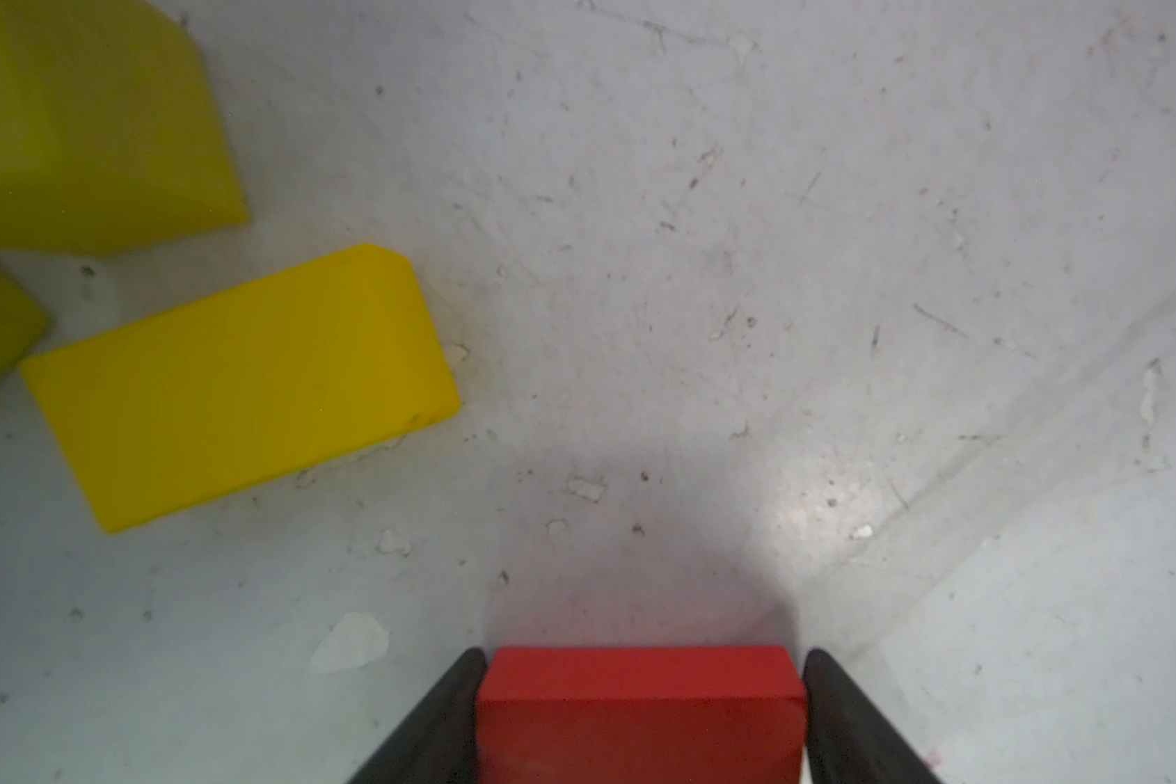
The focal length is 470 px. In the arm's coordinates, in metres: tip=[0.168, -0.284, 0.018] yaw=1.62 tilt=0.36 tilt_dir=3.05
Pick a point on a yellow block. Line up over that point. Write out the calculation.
Yellow block: pixel (294, 369)
Where the gripper would land: (646, 683)
Gap right in the picture ≈ -0.055 m
Gap up in the picture ≈ 0.059 m
Picture right, in the arm's axes = (cos(yaw), sin(yaw)) = (cos(1.62), sin(1.62)) = (-0.049, 0.999)
Picture up, in the arm's axes = (-sin(yaw), cos(yaw)) = (-0.999, -0.049)
Move = gap right × picture right + gap up × picture up = -0.055 × (-0.049, 0.999) + 0.059 × (-0.999, -0.049) = (-0.056, -0.058) m
Target = tip + move = (0.168, -0.284) + (-0.056, -0.058) = (0.112, -0.342) m
Length of the move = √((-0.056)² + (-0.058)²) = 0.081 m
Already lined up (within 0.02 m)? 0.081 ≥ 0.02, so no
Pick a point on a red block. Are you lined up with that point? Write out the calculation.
Red block: pixel (623, 740)
Where the gripper would land: (646, 683)
Gap right in the picture ≈ -0.005 m
Gap up in the picture ≈ -0.002 m
Picture right, in the arm's axes = (cos(yaw), sin(yaw)) = (cos(1.62), sin(1.62)) = (-0.049, 0.999)
Picture up, in the arm's axes = (-sin(yaw), cos(yaw)) = (-0.999, -0.049)
Move = gap right × picture right + gap up × picture up = -0.005 × (-0.049, 0.999) + (-0.002) × (-0.999, -0.049) = (0.002, -0.005) m
Target = tip + move = (0.168, -0.284) + (0.002, -0.005) = (0.170, -0.289) m
Length of the move = √(0.002² + (-0.005)²) = 0.005 m
Lined up (within 0.02 m)? 0.005 < 0.02, so yes
